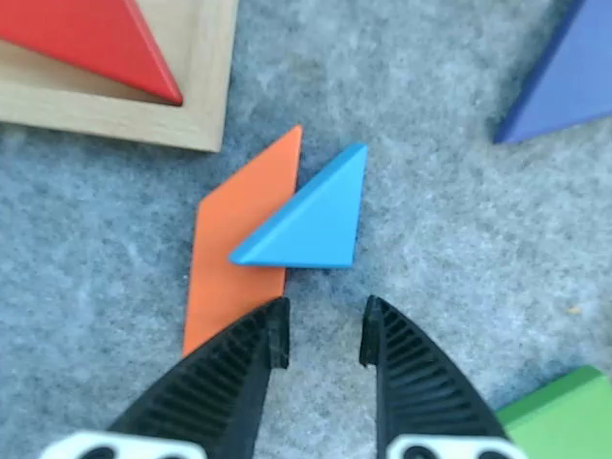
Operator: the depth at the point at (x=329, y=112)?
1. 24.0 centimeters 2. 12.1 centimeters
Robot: 2
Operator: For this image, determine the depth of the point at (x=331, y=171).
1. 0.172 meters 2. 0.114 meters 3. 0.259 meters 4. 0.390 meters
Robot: 2
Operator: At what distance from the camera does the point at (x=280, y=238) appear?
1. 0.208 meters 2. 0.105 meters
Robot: 2
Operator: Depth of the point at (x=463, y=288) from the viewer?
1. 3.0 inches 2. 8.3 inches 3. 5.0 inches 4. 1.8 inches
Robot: 3
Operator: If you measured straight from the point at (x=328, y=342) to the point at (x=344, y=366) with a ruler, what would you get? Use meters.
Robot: 0.009 meters
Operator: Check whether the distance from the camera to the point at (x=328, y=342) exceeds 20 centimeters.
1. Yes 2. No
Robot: 2
